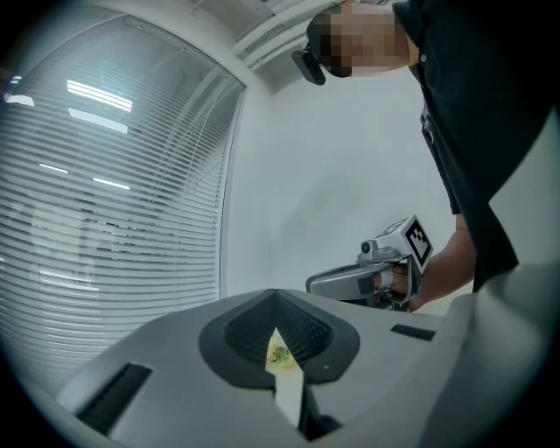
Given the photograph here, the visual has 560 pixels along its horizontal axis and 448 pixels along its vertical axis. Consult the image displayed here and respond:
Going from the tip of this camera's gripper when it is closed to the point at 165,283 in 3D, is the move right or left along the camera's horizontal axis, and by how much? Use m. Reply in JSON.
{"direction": "left", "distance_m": 0.395}

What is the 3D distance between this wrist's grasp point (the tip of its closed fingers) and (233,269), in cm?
51.1

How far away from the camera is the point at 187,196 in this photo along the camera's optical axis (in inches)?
17.65

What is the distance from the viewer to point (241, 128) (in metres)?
0.684

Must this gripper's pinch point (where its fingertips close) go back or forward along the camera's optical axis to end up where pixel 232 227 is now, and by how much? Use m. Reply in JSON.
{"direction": "forward", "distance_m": 0.466}

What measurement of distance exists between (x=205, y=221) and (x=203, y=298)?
312 mm

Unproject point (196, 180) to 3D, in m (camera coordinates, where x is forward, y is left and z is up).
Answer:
(0.482, 0.351, 0.177)

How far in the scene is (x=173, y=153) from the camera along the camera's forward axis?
15.39 inches

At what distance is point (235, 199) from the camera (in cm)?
60.6

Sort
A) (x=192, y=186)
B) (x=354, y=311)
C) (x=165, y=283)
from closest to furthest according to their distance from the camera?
(x=354, y=311) → (x=165, y=283) → (x=192, y=186)

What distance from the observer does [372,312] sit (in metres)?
0.059

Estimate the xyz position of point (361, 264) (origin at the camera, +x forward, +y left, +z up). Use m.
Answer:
(0.179, -0.124, -0.064)

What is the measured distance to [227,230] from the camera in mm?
560

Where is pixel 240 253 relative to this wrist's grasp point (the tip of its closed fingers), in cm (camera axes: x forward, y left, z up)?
(47.5, 19.5, -8.6)

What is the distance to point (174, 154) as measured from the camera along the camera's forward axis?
395 mm

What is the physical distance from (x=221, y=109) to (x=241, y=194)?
1.721 ft

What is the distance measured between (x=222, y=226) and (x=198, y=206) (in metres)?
0.133

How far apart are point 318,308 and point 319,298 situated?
16 millimetres

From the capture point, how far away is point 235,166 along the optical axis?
63.1 cm

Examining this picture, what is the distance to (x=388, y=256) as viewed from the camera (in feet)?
0.462

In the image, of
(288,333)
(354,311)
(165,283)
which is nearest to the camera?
(354,311)

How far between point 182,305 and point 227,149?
28.75 inches

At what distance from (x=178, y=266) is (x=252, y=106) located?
3.614 feet

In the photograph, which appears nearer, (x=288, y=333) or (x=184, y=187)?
(x=288, y=333)

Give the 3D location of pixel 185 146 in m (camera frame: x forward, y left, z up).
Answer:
(0.431, 0.391, 0.317)

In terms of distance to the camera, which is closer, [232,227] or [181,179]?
[181,179]

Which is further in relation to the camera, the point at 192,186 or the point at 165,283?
the point at 192,186
